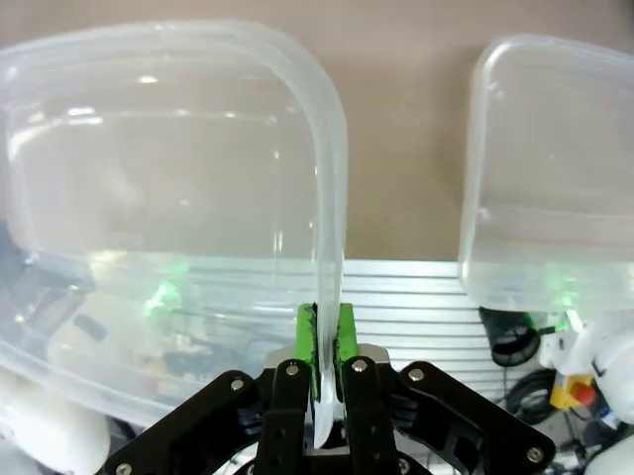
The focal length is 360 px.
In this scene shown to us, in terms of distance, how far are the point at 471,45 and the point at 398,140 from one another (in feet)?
0.368

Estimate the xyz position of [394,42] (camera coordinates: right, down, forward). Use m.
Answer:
(0.067, -0.175, 0.272)

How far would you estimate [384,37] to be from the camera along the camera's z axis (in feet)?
0.889

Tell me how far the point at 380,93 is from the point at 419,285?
1.096 ft

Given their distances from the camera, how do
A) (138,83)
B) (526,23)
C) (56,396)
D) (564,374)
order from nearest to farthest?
(526,23), (138,83), (56,396), (564,374)

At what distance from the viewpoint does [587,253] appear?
32.7 centimetres

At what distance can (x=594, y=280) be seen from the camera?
13.65 inches

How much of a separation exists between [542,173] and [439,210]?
0.113 m

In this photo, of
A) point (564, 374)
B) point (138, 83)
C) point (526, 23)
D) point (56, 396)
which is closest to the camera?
point (526, 23)

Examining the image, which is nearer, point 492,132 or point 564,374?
point 492,132

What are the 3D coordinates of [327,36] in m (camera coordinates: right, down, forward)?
(0.009, -0.183, 0.278)

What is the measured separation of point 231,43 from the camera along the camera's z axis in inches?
11.13

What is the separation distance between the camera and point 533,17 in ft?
0.765

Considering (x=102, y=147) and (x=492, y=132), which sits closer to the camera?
(x=492, y=132)

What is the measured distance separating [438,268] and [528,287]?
0.175m

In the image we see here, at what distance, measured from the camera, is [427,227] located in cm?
34.8

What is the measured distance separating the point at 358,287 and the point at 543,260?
0.291m

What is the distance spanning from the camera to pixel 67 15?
287 mm

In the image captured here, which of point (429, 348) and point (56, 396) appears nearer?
point (56, 396)

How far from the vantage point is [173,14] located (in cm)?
28.2

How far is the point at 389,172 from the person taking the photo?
329mm

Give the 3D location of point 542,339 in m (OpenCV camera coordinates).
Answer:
(0.373, 0.158, 0.503)

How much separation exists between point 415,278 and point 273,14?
41.6cm
